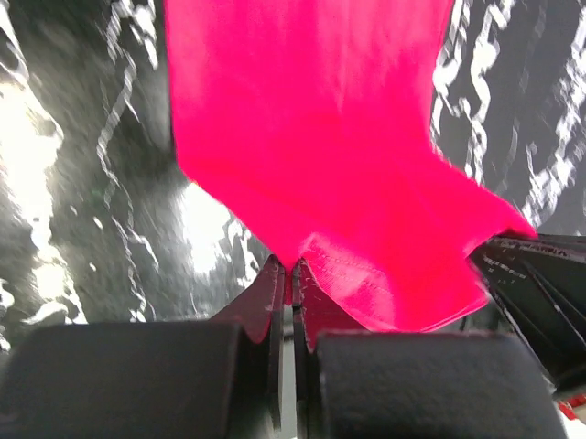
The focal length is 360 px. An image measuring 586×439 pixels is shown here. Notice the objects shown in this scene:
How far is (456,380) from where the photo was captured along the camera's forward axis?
1.24 inches

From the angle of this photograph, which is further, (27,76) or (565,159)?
(565,159)

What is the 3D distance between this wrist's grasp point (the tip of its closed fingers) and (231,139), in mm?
107

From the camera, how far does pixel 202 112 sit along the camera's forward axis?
0.213 meters

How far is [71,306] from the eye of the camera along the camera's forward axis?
0.228 meters

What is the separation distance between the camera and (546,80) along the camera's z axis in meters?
0.329

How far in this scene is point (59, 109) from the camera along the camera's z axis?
19.1 cm

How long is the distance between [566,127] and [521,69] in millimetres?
100

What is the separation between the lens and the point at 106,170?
210 mm

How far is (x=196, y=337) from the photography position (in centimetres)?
3.7

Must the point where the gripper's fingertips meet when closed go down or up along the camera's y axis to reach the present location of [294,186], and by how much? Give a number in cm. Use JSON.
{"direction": "up", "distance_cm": 4.2}

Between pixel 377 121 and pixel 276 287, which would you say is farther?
pixel 377 121

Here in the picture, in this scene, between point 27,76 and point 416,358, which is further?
point 27,76

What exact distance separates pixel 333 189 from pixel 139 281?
0.144 m

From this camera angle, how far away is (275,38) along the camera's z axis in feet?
0.703

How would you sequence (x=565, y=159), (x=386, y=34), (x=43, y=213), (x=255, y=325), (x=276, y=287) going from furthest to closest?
(x=565, y=159) → (x=386, y=34) → (x=43, y=213) → (x=276, y=287) → (x=255, y=325)

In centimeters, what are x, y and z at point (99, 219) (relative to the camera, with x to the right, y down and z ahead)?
(-12.0, -0.2, 21.7)

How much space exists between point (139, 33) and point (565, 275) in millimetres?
246

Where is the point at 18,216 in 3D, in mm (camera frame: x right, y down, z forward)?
(-156, -4, 200)

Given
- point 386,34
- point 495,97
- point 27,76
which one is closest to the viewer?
point 27,76

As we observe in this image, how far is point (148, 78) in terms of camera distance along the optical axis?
0.664ft

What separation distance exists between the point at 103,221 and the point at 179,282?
6.5 cm

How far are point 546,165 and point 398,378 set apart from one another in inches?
16.91

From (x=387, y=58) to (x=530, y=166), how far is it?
21.7 cm

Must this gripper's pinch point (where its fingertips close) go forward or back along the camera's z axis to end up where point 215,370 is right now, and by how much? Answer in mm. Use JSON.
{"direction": "back", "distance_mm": 109}

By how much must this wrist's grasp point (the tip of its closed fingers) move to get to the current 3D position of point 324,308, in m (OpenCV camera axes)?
(0.010, 0.003, -0.056)

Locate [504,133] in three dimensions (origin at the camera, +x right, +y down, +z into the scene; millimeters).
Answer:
(196, -83, 331)
